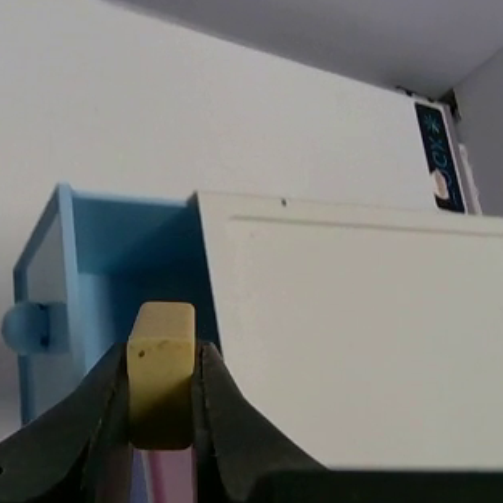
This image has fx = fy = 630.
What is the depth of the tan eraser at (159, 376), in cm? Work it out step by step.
Real span ≈ 1.2 cm
Opposite edges: (127, 376), (192, 376)
Span in the image = 192 - 127 = 65 px
Distance = focal length · real span / span in the image = 630 · 1.2 / 65 = 11.6 cm
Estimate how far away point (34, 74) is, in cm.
40.5
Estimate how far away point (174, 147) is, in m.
0.435
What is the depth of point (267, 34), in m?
0.553
